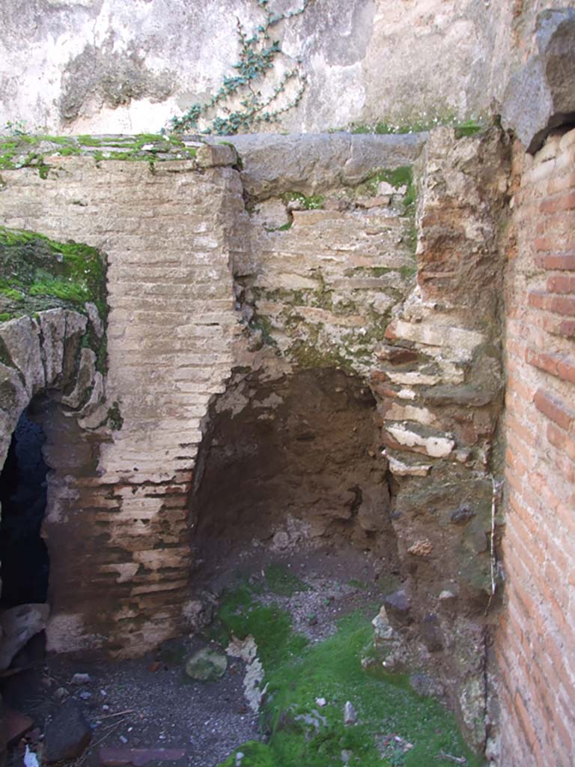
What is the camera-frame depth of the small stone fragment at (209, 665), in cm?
335.4
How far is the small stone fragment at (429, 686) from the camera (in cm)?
284.8
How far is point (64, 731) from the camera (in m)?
2.89
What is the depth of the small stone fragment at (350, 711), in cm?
273.2
